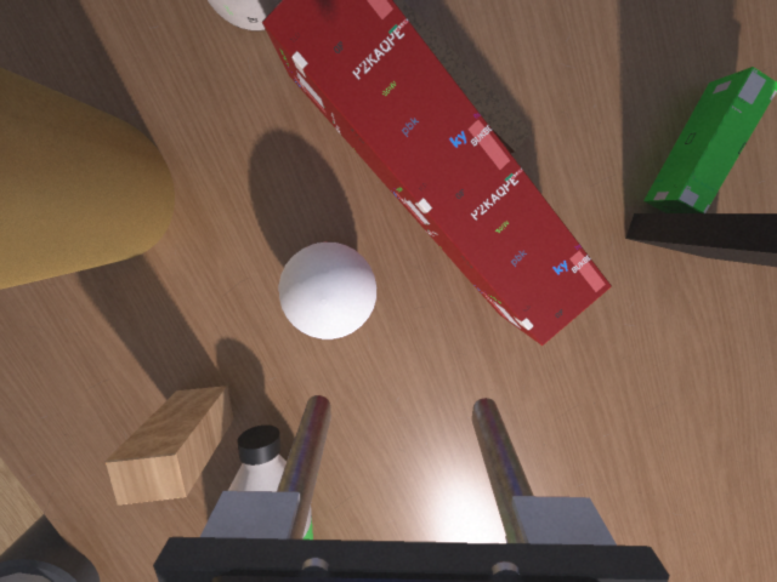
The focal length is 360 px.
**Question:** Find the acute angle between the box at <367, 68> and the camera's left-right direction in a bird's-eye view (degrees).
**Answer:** 47°

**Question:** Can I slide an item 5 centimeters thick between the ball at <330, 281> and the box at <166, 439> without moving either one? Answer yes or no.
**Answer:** yes

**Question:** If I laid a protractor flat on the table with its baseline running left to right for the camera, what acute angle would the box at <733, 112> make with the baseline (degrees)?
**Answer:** 66°

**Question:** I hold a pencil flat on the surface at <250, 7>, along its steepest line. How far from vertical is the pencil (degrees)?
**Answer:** 0°

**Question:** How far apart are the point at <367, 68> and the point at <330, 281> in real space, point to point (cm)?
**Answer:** 12 centimeters

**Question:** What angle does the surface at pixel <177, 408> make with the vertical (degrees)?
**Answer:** 0°

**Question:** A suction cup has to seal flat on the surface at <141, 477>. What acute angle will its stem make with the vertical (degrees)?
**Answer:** 0°

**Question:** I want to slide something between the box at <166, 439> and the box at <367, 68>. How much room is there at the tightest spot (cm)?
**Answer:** 20 centimeters

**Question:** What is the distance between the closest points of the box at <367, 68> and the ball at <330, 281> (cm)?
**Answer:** 5 centimeters

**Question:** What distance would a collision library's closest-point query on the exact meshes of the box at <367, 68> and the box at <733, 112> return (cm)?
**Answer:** 9 centimeters

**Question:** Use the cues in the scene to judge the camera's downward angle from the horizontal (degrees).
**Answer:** 77°

